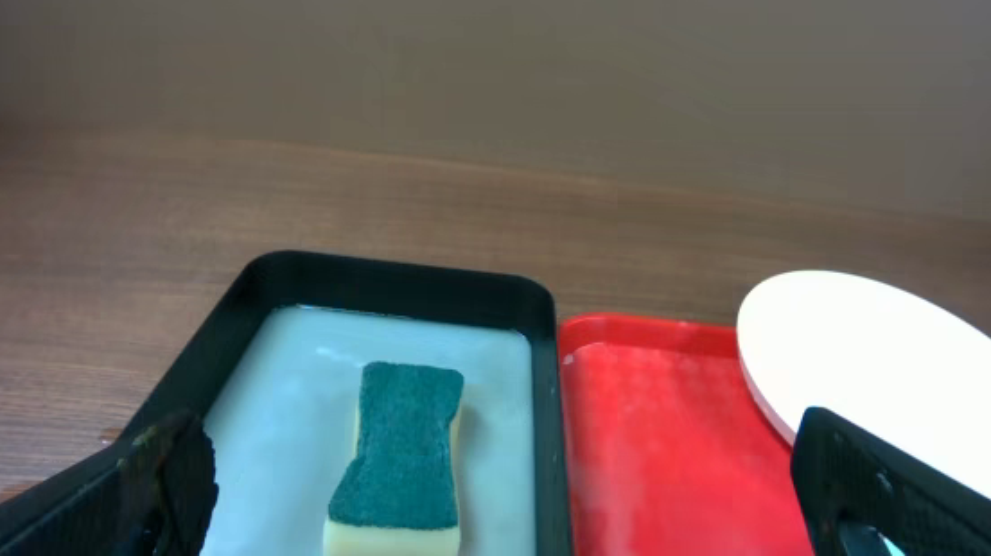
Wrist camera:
Q1. What left/right and up/down correction puts the sponge dead ahead of the jaws? Answer in a sentence.
A1. That's 0.044m to the left and 0.131m down.

Q2. Report the distance the white plate at (851, 348) lies ahead of the fingertips along the gripper's heading. Tell me briefly.
A2. Close to 0.245m.

Q3. What forward distance along the approach axis separates the fingertips from the sponge? Tell me briefly.
A3. 0.091m along the approach axis.

Q4. Which way must you shift to be aligned with the white plate at (851, 348): left or right? Tell me briefly.
A4. The white plate at (851, 348)? right.

